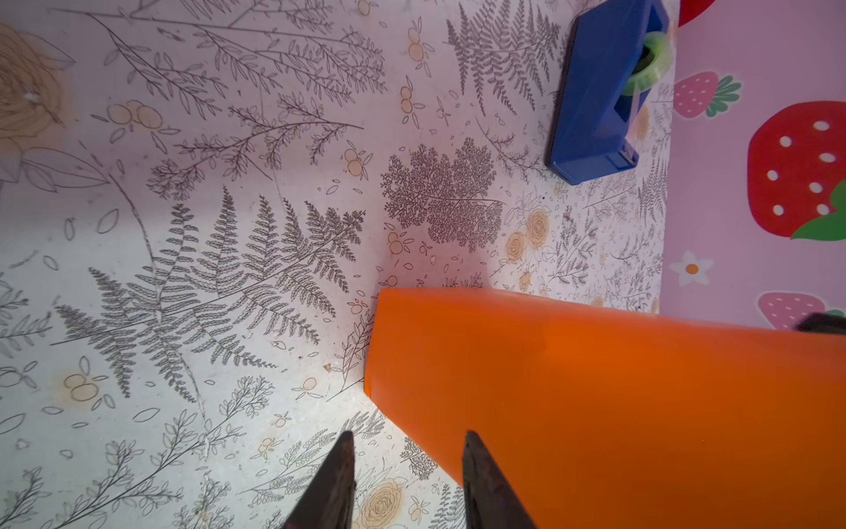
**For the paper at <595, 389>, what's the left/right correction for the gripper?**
Right by 0.062 metres

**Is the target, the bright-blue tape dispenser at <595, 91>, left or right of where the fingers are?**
Right

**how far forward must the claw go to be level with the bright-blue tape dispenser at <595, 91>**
0.264 metres

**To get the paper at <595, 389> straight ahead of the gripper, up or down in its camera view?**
Up

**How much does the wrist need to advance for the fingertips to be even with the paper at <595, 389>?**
0.010 metres

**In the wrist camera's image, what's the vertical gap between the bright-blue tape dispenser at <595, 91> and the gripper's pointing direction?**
Up by 0.110 metres

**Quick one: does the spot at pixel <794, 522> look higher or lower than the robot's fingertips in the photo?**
Lower

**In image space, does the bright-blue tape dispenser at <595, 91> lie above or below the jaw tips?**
Above

